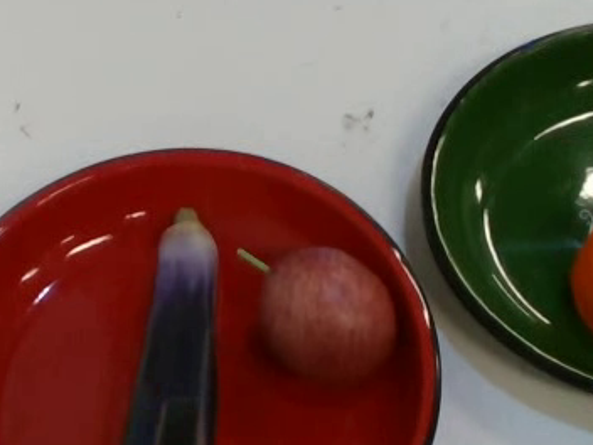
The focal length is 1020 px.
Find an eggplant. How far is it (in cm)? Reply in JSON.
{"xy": [176, 351], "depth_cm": 46.0}
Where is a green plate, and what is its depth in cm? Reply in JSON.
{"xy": [507, 206], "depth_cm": 52.7}
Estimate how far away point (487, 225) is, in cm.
52.1
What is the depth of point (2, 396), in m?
0.495
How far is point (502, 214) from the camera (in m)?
0.525
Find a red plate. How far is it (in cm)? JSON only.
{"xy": [17, 383], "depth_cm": 49.8}
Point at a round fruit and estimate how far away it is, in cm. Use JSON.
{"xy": [327, 314], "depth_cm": 44.5}
